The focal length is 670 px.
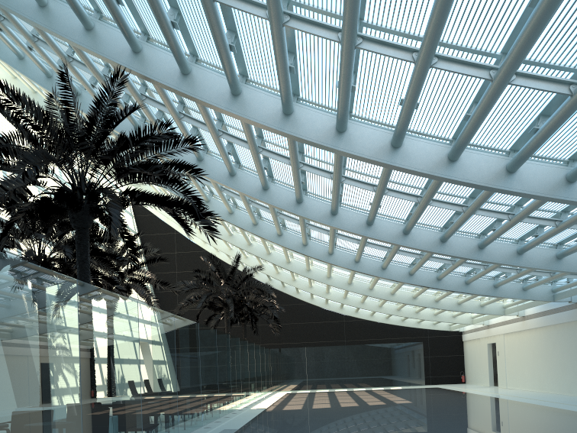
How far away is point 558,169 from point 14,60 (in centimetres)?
1454

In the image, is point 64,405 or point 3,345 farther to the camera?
point 64,405

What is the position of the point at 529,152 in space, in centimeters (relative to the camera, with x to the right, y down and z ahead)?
(356, -91, 1040)

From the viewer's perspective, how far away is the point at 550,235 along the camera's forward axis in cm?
1487

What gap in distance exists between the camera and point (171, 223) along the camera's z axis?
4294 centimetres

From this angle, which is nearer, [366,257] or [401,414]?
[401,414]

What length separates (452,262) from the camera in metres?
20.3

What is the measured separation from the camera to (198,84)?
12011mm

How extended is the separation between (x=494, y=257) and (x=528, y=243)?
1111mm

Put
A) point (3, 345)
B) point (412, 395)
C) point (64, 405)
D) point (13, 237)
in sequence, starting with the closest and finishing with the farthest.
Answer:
point (3, 345), point (64, 405), point (13, 237), point (412, 395)

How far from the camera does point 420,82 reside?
9112 mm

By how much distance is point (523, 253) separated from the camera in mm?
17153

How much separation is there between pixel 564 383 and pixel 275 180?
1394 cm

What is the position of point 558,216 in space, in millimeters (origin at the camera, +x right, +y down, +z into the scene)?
(5771, 43, 14780)

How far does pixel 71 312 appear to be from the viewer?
26.7 ft

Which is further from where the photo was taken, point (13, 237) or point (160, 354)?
point (13, 237)

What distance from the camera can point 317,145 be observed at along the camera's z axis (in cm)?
1178

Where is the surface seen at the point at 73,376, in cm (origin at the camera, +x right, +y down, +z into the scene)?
(-267, 195, 797)

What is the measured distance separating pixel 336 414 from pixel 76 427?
1261 centimetres

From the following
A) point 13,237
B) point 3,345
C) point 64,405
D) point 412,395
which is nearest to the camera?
point 3,345

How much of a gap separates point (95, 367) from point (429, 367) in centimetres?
3455

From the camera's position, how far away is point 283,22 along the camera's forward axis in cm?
894

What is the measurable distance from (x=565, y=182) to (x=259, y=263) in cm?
2551
